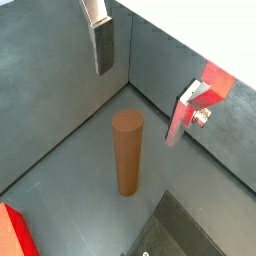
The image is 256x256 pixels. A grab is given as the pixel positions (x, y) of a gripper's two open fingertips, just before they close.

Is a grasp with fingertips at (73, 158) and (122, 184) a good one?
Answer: No

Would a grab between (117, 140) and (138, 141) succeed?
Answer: No

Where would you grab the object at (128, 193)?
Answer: [[100, 138], [156, 142]]

